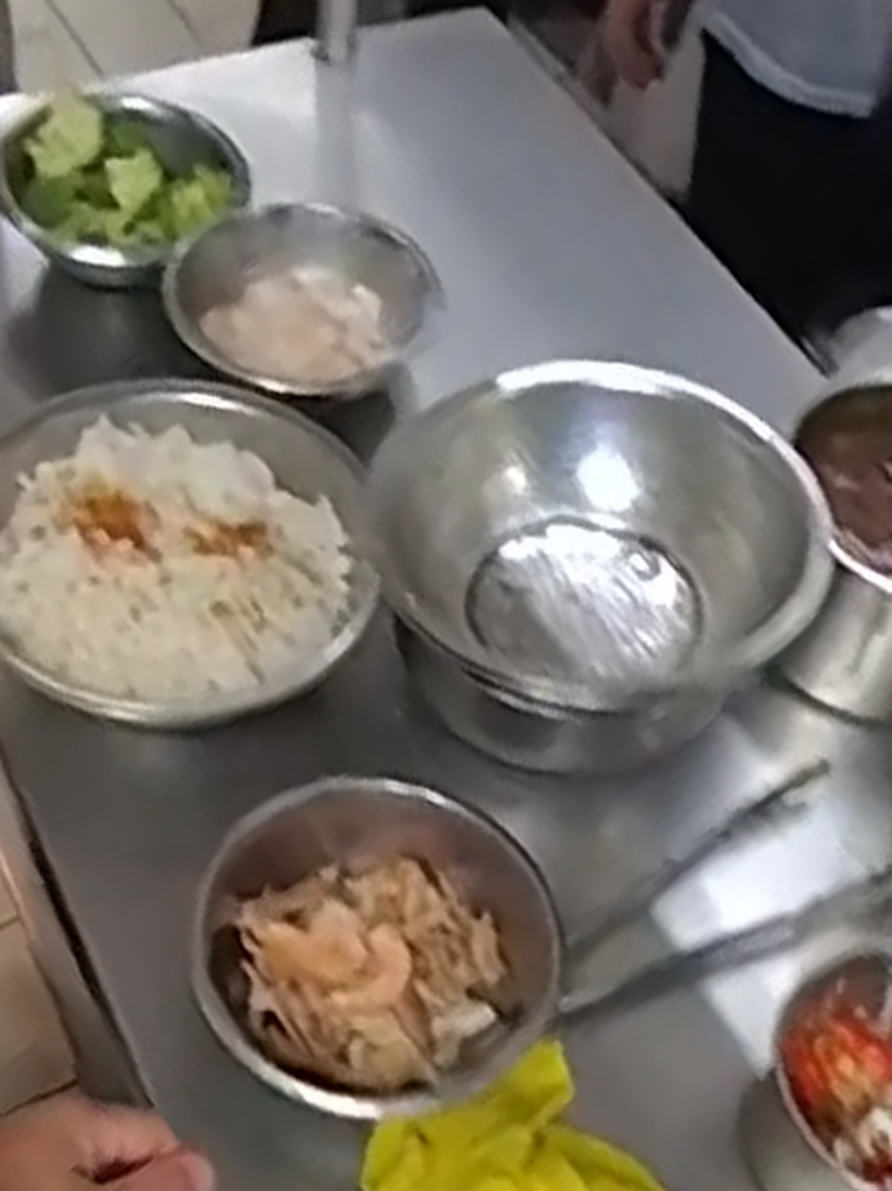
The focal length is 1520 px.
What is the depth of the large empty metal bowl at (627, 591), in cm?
82.6
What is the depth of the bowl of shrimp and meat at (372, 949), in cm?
73.1
